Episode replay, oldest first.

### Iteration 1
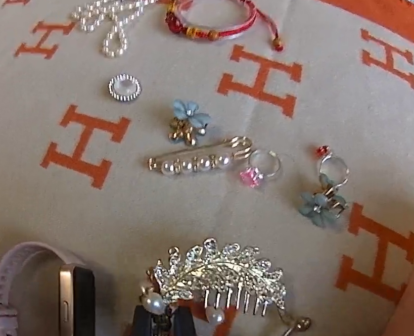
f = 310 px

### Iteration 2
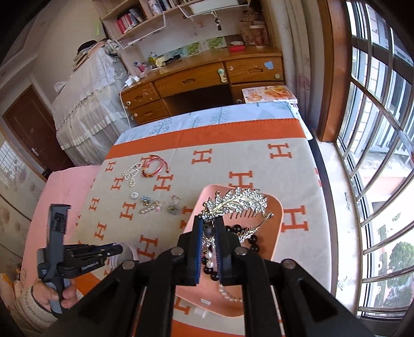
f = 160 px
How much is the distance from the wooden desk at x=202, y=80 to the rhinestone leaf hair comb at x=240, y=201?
0.945 m
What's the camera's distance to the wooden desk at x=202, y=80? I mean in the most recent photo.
0.845 m
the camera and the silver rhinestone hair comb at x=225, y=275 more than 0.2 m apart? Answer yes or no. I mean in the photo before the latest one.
No
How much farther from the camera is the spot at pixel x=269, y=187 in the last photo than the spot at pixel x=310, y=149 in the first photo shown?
0.112 m
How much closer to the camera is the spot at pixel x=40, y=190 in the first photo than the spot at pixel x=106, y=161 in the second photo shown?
0.358 m
